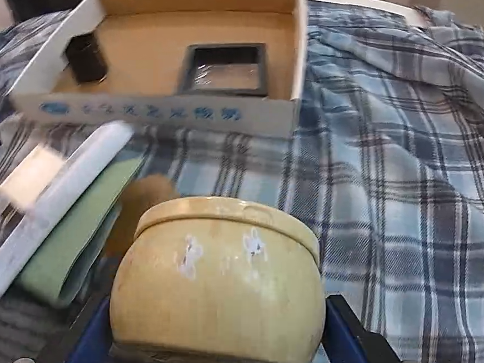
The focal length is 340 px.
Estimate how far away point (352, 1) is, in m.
0.351
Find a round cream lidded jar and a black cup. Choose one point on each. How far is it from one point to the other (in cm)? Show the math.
Round cream lidded jar: pixel (218, 282), depth ≈ 8.7 cm
Black cup: pixel (86, 59), depth ≈ 27.0 cm
Gap across the image ≈ 19.1 cm
Depth gap = 27.0 - 8.7 = 18.3 cm
Straight-line distance = √(gap across the image² + depth gap²) = √(19.1² + 18.3²) = 26.5 cm
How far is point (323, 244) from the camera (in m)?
0.195
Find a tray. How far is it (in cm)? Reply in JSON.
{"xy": [160, 110], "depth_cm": 23.2}
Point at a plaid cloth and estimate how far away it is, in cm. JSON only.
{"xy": [438, 171], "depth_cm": 21.0}
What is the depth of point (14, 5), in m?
1.156
